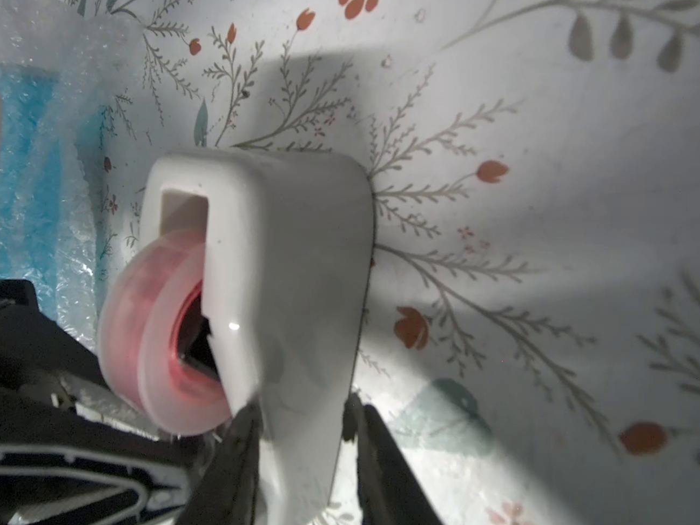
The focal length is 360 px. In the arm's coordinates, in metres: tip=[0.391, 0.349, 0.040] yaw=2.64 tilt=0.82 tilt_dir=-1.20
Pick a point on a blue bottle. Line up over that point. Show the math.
Blue bottle: at (33, 181)
Going straight down, the gripper lands at: (369, 390)
Offset right in the image ≈ -0.192 m
Offset up in the image ≈ 0.071 m
Image right, in the arm's axes = (cos(yaw), sin(yaw)) = (cos(2.64), sin(2.64)) = (-0.877, 0.481)
Image up, in the arm's axes = (-sin(yaw), cos(yaw)) = (-0.481, -0.877)
Move = offset right × image right + offset up × image up = -0.192 × (-0.877, 0.481) + 0.071 × (-0.481, -0.877) = (0.134, -0.155) m
Goal = tip + move = (0.391, 0.349) + (0.134, -0.155) = (0.525, 0.194) m
Length of the move = √(0.134² + (-0.155)²) = 0.205 m
Lined up before the move (within 0.02 m)? 0.205 ≥ 0.02, so no
